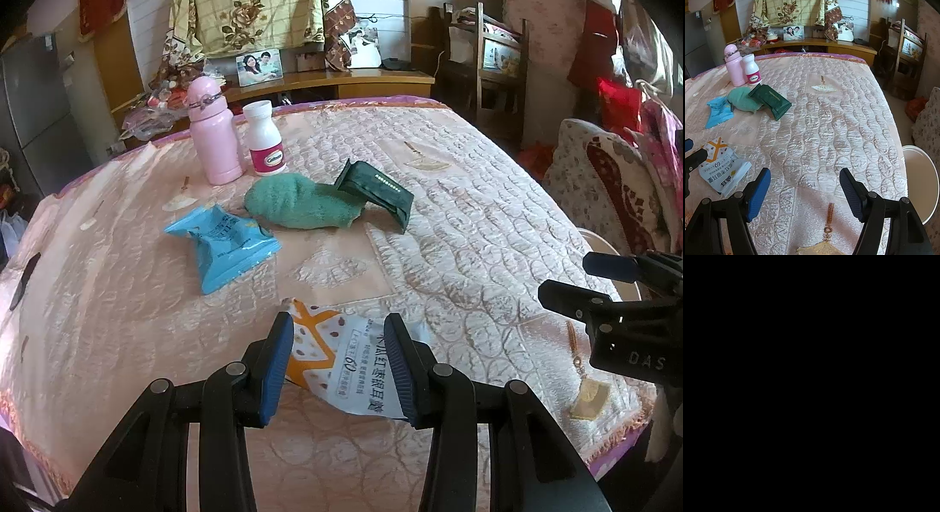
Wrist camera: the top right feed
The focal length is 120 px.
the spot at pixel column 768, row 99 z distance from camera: 0.242 m
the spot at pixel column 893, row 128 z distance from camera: 0.247 m
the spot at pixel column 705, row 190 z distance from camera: 0.142 m
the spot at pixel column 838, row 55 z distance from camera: 0.595 m
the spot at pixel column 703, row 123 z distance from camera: 0.260 m
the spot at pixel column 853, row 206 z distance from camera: 0.075 m
